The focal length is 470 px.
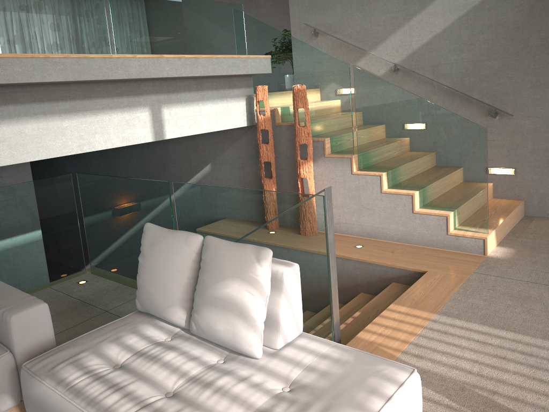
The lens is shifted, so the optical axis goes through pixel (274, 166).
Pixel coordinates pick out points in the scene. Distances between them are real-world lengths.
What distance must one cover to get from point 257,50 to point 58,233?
2888mm

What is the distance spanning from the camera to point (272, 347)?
7.36 ft

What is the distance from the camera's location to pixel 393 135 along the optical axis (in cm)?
462

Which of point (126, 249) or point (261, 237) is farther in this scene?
point (126, 249)

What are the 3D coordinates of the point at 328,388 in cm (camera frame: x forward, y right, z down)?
(190, 22, 89)

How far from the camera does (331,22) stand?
6325mm

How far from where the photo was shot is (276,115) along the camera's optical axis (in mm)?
5379

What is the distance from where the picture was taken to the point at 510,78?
5.09 metres

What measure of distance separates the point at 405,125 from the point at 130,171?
4571mm

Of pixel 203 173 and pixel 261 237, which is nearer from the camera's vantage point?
pixel 261 237

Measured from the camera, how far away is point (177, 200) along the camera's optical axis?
3.50 meters

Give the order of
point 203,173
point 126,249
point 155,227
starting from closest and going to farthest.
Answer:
point 155,227 < point 126,249 < point 203,173

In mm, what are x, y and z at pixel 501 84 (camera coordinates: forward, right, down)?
(5151, 2469, -888)

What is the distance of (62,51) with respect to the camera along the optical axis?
367 centimetres

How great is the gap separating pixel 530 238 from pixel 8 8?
483 cm

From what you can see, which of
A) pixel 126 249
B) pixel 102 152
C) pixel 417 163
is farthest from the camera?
pixel 102 152

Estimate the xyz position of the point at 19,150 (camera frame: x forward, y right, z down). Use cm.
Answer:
(354, -190, -12)

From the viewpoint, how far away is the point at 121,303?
3.79 m

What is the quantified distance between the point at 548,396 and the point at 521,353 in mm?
380

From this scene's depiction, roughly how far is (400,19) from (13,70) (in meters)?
4.30

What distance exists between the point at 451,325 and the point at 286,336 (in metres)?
1.36

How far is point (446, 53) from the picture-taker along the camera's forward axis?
5.46m
